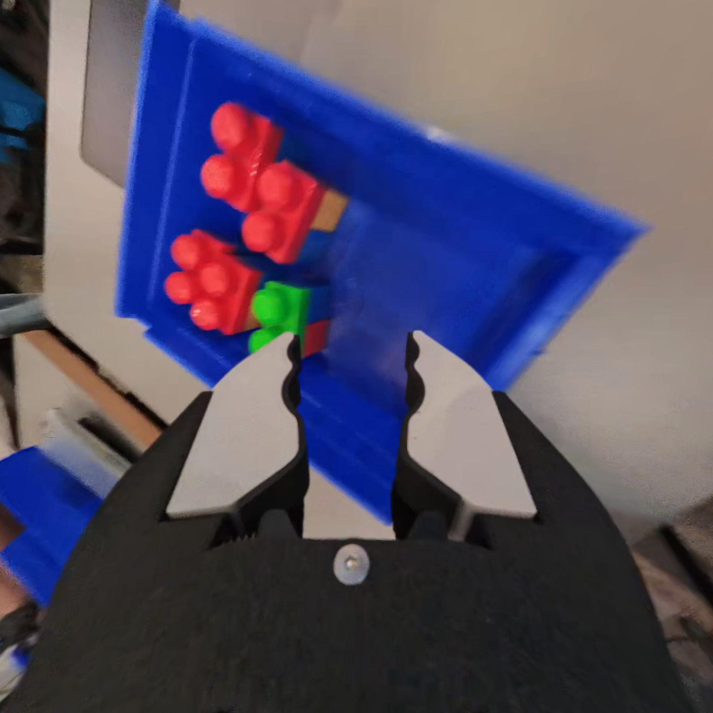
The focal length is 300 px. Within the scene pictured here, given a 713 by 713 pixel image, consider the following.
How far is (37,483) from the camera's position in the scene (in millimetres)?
460

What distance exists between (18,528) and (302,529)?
1.965 ft

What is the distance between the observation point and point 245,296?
0.847 feet

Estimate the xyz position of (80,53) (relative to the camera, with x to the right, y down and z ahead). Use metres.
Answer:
(-0.299, -0.328, 0.324)

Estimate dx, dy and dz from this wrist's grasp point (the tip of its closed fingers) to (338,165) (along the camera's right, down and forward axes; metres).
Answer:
(-0.014, -0.151, 0.108)

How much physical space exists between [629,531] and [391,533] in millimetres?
212

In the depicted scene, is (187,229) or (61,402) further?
(61,402)

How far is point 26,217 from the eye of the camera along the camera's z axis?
4.866 ft

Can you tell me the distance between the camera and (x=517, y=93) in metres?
0.198

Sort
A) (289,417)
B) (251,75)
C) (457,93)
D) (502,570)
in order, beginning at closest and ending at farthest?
(502,570), (289,417), (251,75), (457,93)

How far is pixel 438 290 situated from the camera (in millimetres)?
248

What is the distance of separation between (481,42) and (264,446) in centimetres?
28.3

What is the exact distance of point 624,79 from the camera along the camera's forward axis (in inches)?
7.02

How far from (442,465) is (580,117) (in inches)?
9.71

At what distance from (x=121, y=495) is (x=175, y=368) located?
389 millimetres

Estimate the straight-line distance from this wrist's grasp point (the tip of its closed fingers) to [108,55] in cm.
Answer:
43.1

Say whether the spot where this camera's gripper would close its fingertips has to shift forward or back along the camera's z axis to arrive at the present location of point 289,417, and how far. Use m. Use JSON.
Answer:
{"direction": "back", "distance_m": 0.061}

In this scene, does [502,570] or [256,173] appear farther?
[256,173]

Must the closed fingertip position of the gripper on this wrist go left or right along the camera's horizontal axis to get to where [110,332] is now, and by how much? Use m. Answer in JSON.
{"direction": "left", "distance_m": 0.357}

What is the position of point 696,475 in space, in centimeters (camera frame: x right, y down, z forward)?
(24.4, 8.6, 21.5)

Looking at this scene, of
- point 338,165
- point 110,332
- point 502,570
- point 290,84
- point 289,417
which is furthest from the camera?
point 110,332

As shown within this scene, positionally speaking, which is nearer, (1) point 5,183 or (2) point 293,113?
(2) point 293,113

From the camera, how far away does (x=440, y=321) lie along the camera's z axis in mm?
254

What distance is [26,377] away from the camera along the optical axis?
20.15 inches

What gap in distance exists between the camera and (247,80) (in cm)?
19.8

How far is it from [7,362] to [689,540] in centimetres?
183.1

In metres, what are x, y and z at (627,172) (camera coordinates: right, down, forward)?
(0.170, -0.116, 0.188)
